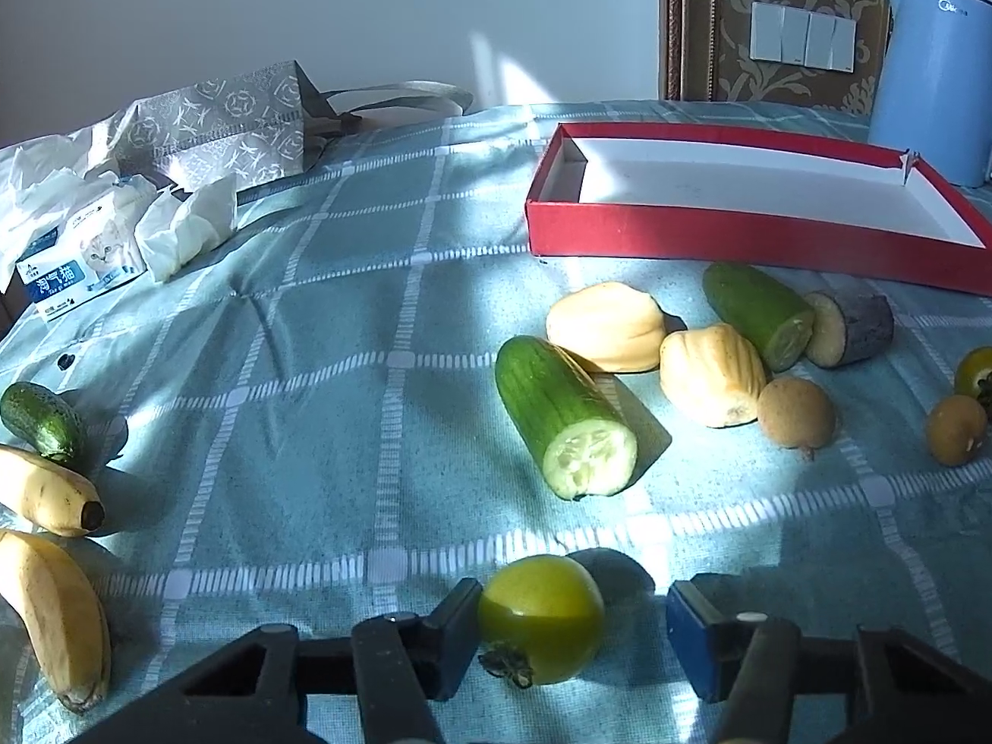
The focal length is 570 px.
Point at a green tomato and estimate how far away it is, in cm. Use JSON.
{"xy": [543, 607], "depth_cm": 13.9}
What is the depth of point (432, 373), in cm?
24.5
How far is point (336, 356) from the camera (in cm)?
25.5
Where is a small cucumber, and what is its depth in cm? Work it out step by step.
Location: (581, 446)
Edge pixels: (522, 439), (601, 394)
Apparent size = √((601 - 522)² + (439 - 394)²) = 91 px
Real size ≈ 3.1 cm
Depth = focal length · real size / apparent size = 570 · 3.1 / 91 = 19.4 cm
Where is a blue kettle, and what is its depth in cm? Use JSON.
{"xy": [939, 103], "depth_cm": 41.4}
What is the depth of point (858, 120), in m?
0.585
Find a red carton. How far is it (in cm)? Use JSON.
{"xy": [615, 189], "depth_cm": 38.1}
